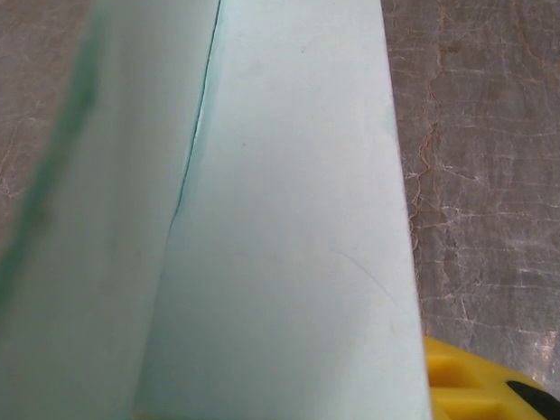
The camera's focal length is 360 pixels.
(1) If you measured straight from the spot at 98,228 to the spot at 407,146 with a ruler, what would you get?
1. 6.5 inches
2. 1.6 inches
3. 3.2 inches
4. 0.8 inches
Solution: 1. 6.5 inches
(2) Which one is deeper in the image, the spot at 402,34 or the spot at 407,146?
1. the spot at 402,34
2. the spot at 407,146
Solution: 1. the spot at 402,34
(3) From the camera, how far is the spot at 98,228?
1. 13.8 inches
2. 6.8 inches
Solution: 2. 6.8 inches
(4) How far is the spot at 31,91 away from the spot at 516,83?
1. 11.7 inches
2. 8.1 inches
Solution: 1. 11.7 inches
(5) In the actual world, the spot at 499,95 is how far from the spot at 402,34?
1. 5.2 inches
2. 2.9 inches
Solution: 2. 2.9 inches
(6) Depth to the spot at 499,95, please.
1. 3.7 inches
2. 8.1 inches
3. 1.7 inches
Solution: 2. 8.1 inches
(7) Please report the distance between the lens and the spot at 516,83.
1. 33.7 inches
2. 8.2 inches
3. 16.6 inches
Solution: 2. 8.2 inches
